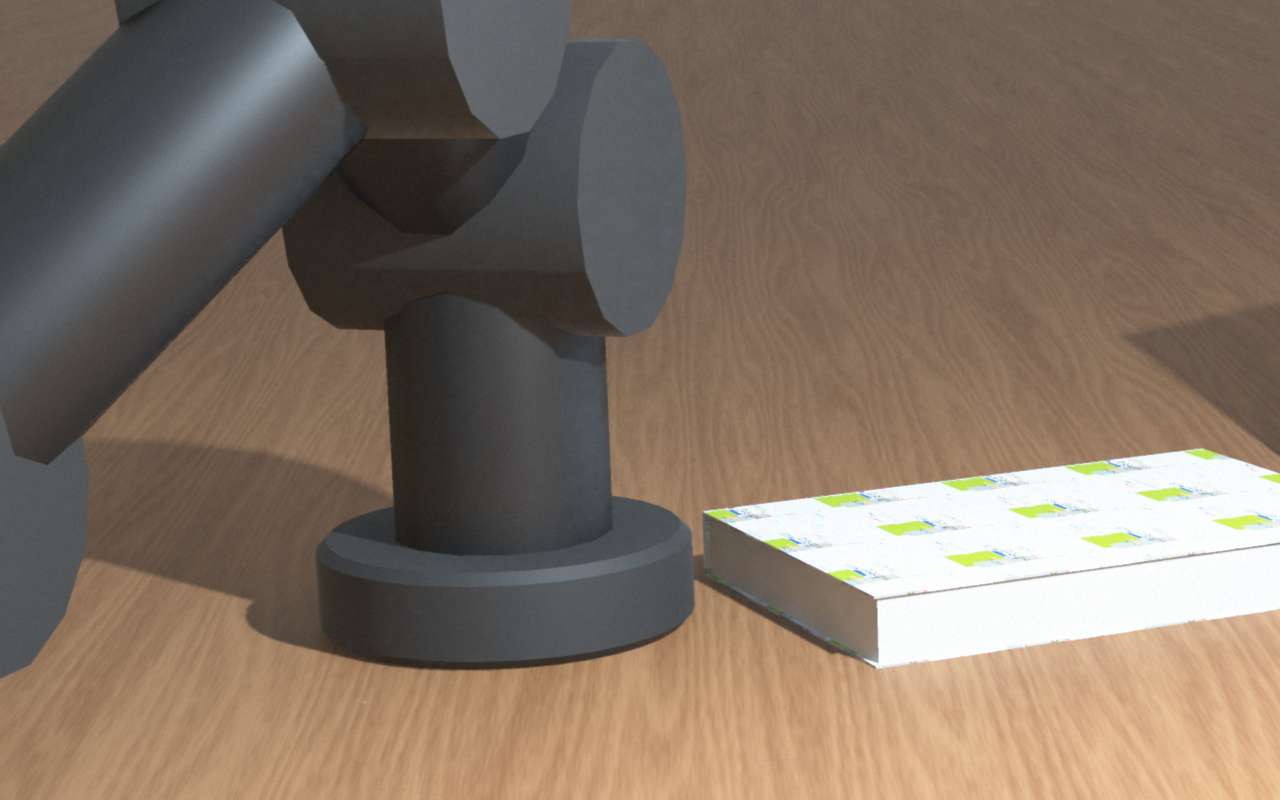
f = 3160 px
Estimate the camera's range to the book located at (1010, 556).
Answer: 1.14 m
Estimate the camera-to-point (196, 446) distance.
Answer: 1.53 m
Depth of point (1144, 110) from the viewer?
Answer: 2.92 m
